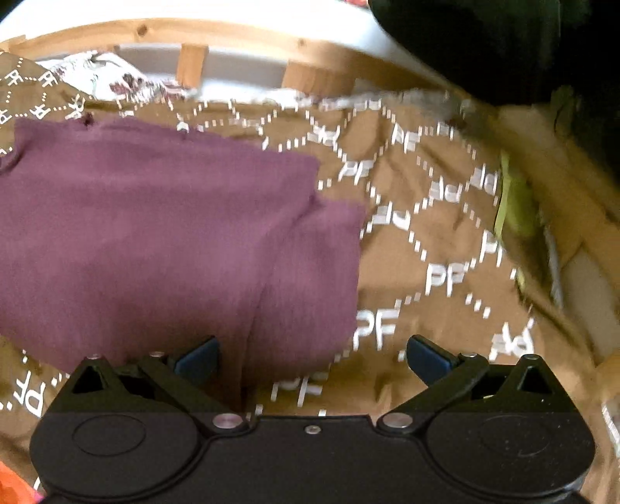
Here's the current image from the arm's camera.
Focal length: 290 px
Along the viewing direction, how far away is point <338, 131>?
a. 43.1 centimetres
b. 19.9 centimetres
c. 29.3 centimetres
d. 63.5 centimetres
c
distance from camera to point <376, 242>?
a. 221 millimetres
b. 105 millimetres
a
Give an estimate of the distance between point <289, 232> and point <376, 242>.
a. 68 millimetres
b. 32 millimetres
a
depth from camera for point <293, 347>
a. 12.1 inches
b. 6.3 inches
b
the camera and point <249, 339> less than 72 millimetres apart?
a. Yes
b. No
b
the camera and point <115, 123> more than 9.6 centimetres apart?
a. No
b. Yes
b
